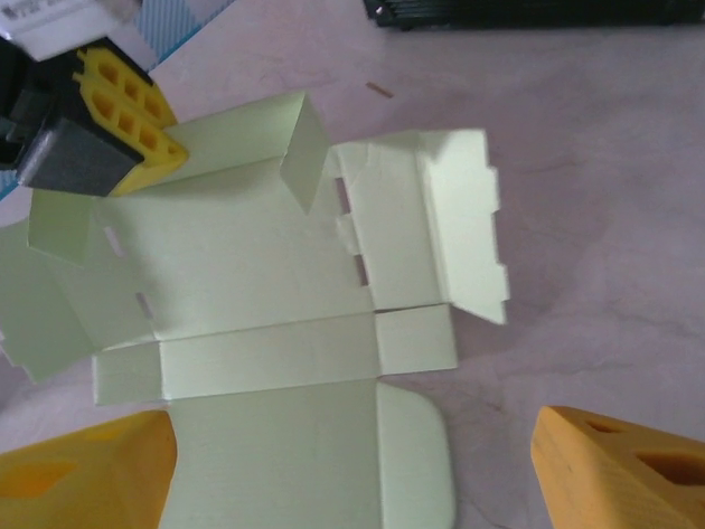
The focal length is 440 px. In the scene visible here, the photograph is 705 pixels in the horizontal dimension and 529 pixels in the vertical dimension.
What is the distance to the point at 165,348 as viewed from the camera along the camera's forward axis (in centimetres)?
30.0

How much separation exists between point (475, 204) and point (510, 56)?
24.2cm

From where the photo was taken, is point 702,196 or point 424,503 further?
point 702,196

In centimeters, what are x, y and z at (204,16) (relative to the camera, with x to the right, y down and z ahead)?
(-23.5, -39.4, 69.0)

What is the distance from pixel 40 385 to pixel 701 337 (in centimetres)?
44.5

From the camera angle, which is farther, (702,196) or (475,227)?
(702,196)

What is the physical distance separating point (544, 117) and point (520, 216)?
93 millimetres

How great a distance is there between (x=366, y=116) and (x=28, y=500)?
1.245 ft

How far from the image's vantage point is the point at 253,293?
0.270 m

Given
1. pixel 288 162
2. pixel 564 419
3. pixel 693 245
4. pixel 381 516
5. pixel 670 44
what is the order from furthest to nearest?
1. pixel 670 44
2. pixel 693 245
3. pixel 381 516
4. pixel 288 162
5. pixel 564 419

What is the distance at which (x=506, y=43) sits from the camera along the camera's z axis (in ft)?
1.273

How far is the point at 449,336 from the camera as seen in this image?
0.255 m

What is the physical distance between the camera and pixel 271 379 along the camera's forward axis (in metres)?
0.279

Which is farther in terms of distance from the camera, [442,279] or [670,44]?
[670,44]

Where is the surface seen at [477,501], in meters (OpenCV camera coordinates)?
(0.059, 0.113, 0.207)

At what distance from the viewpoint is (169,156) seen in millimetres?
205

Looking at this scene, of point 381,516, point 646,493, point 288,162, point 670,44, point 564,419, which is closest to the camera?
point 646,493

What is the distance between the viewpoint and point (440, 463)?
22.1 centimetres

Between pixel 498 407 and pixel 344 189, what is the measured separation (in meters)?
0.141

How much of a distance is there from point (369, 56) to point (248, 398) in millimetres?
354

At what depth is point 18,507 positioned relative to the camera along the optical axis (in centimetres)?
5.8

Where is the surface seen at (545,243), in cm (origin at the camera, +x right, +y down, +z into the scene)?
(11.8, -1.3, 27.0)

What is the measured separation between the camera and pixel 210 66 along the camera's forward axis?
0.560 m
